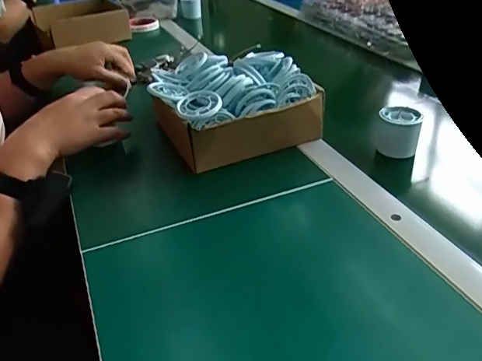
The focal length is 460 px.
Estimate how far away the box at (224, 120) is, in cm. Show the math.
Opposite edges: (154, 112), (324, 112)
Actual size ≈ 23.9 cm
Size in the image = 324 - 154 = 170 px
Depth = focal length · actual size / size in the image = 460 · 23.9 / 170 = 64.7 cm
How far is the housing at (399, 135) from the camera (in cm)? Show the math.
Opposite edges: (399, 106), (399, 159)
Actual size ≈ 7.0 cm
Size in the image = 159 - 106 = 53 px
Depth = focal length · actual size / size in the image = 460 · 7.0 / 53 = 60.8 cm
